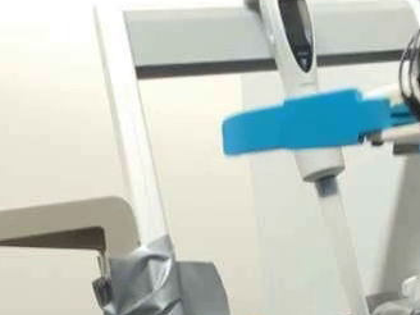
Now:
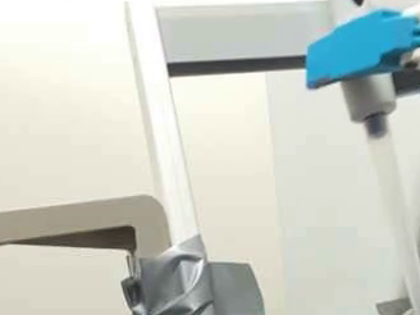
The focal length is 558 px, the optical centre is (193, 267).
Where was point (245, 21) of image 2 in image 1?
[212, 24]
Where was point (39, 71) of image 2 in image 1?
[18, 73]
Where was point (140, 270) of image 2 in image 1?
[110, 270]
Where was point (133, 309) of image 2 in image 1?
[104, 308]
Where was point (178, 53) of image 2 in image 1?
[146, 55]
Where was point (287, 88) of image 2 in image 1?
[261, 90]
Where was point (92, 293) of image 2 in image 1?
[76, 295]
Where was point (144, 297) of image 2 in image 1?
[114, 296]
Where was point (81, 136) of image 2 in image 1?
[62, 138]
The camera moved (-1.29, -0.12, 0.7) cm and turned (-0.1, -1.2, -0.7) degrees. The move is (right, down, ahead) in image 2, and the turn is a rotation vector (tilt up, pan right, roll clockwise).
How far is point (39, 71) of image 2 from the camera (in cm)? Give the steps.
Same point in image 1: (18, 73)
Lens distortion: small
With the camera's turn undone = (18, 73) rotated by (0.1, 1.2, 0.7) degrees = (33, 71)
Shift in x = 33 − 39 = -6 px, too small to triangulate
Depth by eye ≈ 126.7 cm
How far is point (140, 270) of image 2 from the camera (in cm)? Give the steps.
Same point in image 1: (110, 270)
Lens distortion: small
With the camera's turn undone = (110, 270) rotated by (0.1, 1.2, 0.7) degrees = (122, 268)
Shift in x = 122 − 140 = -18 px
Pixels from centre = 122 − 193 = -71 px
Depth = (focal length × move right − pixels from centre × move ahead) / shift = (558 × (-1.29) − (-71) × 0.7) / (-18) = (-719.82 − (-49.7)) / (-18) = -670.12 / (-18) = 37.2 cm
